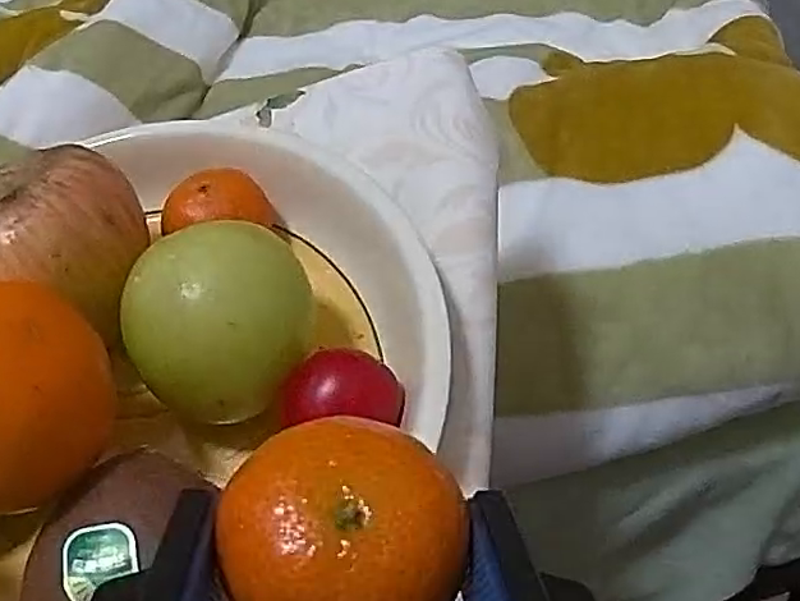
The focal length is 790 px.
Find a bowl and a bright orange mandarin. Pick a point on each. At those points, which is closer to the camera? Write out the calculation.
Bowl: pixel (381, 296), depth: about 23.0 cm
Bright orange mandarin: pixel (338, 527), depth: about 10.1 cm
Comparison: 10.1 < 23.0
Answer: bright orange mandarin
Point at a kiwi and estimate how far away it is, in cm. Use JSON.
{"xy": [125, 504], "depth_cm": 17.1}
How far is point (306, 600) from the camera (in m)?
0.10
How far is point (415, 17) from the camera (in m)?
0.66
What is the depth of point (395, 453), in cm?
10.9
